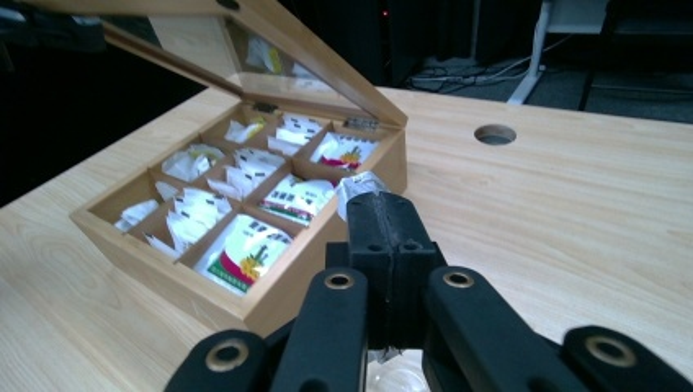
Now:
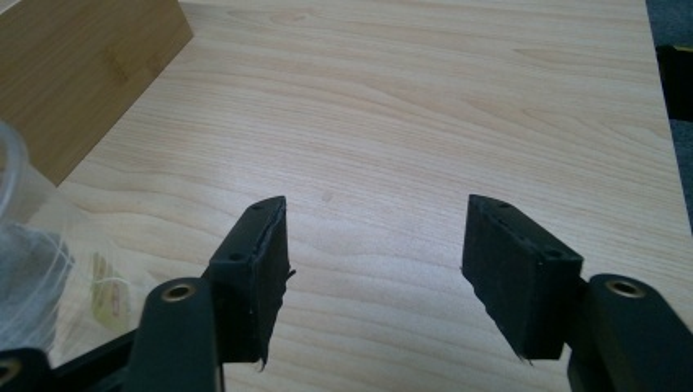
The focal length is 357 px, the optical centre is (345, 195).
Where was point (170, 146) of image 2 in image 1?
hidden
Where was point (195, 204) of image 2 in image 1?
hidden
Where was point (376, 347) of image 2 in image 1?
out of view
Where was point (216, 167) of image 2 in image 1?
hidden
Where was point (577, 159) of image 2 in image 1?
out of view
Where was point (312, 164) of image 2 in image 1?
[515, 300]
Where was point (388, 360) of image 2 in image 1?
out of view
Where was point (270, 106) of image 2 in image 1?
[475, 250]
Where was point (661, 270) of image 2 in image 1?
out of view
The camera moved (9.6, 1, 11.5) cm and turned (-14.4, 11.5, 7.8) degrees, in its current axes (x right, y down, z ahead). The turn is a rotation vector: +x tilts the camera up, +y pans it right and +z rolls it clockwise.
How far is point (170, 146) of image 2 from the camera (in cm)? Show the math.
In image 1: hidden, so can't triangulate
Estimated depth: about 20.9 cm
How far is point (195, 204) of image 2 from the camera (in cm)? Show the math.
In image 1: hidden, so can't triangulate
Estimated depth: about 18.4 cm
